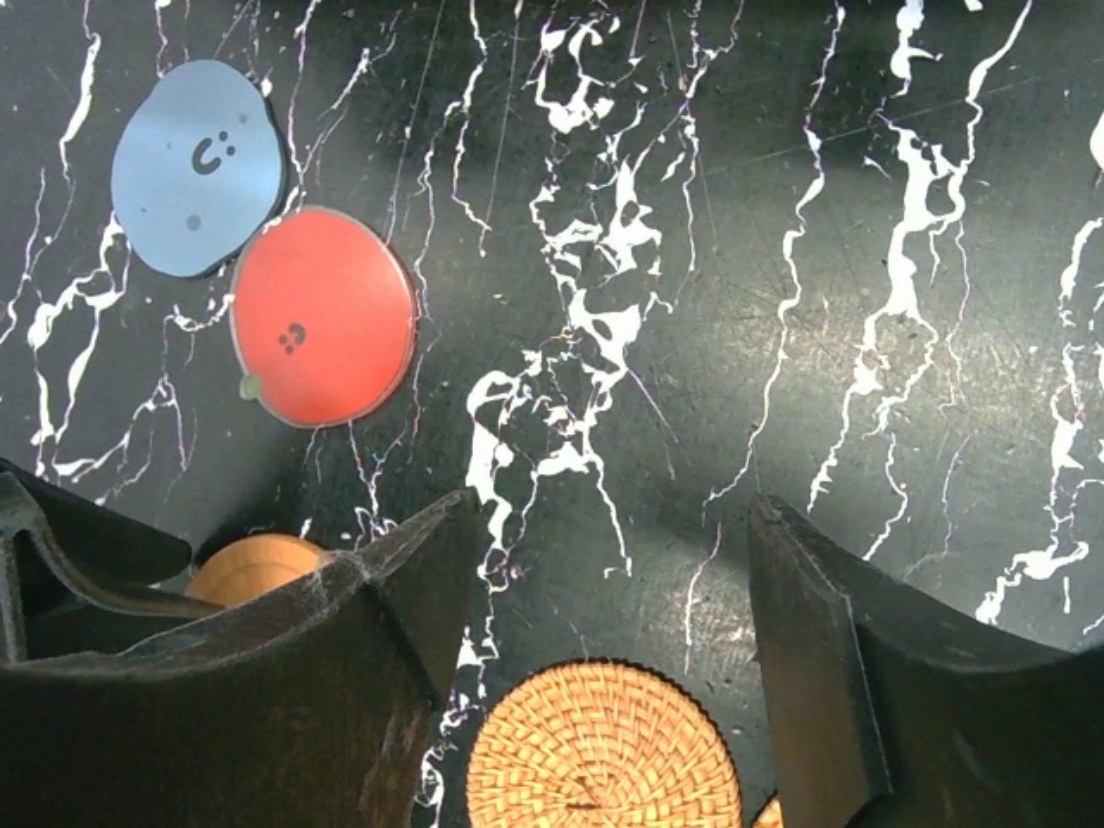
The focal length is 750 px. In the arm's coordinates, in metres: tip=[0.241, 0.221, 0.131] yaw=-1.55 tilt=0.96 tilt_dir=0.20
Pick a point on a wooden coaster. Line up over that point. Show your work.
Wooden coaster: pixel (601, 749)
Spot straight below the gripper: (704, 490)
Gap right in the picture ≈ -0.037 m
Gap up in the picture ≈ -0.090 m
Picture right, in the arm's axes = (cos(yaw), sin(yaw)) = (cos(-1.55), sin(-1.55)) = (0.021, -1.000)
Picture up, in the arm's axes = (-sin(yaw), cos(yaw)) = (1.000, 0.021)
Move = gap right × picture right + gap up × picture up = -0.037 × (0.021, -1.000) + (-0.090) × (1.000, 0.021) = (-0.091, 0.035) m
Goal = tip + move = (0.241, 0.221) + (-0.091, 0.035) = (0.150, 0.256) m
Length of the move = √((-0.091)² + 0.035²) = 0.097 m
Lined up before moving (within 0.02 m)? 0.097 ≥ 0.02, so no
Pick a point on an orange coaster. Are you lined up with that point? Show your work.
Orange coaster: pixel (323, 319)
Spot straight below the gripper: (704, 490)
Gap right in the picture ≈ -0.151 m
Gap up in the picture ≈ 0.067 m
Picture right, in the arm's axes = (cos(yaw), sin(yaw)) = (cos(-1.55), sin(-1.55)) = (0.021, -1.000)
Picture up, in the arm's axes = (-sin(yaw), cos(yaw)) = (1.000, 0.021)
Move = gap right × picture right + gap up × picture up = -0.151 × (0.021, -1.000) + 0.067 × (1.000, 0.021) = (0.064, 0.152) m
Goal = tip + move = (0.241, 0.221) + (0.064, 0.152) = (0.305, 0.373) m
Length of the move = √(0.064² + 0.152²) = 0.165 m
Lined up (within 0.02 m)? 0.165 ≥ 0.02, so no
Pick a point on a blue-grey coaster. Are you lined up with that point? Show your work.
Blue-grey coaster: pixel (200, 156)
Spot straight below the gripper: (704, 490)
Gap right in the picture ≈ -0.209 m
Gap up in the picture ≈ 0.139 m
Picture right, in the arm's axes = (cos(yaw), sin(yaw)) = (cos(-1.55), sin(-1.55)) = (0.021, -1.000)
Picture up, in the arm's axes = (-sin(yaw), cos(yaw)) = (1.000, 0.021)
Move = gap right × picture right + gap up × picture up = -0.209 × (0.021, -1.000) + 0.139 × (1.000, 0.021) = (0.135, 0.212) m
Goal = tip + move = (0.241, 0.221) + (0.135, 0.212) = (0.376, 0.433) m
Length of the move = √(0.135² + 0.212²) = 0.251 m
Lined up (within 0.02 m)? 0.251 ≥ 0.02, so no
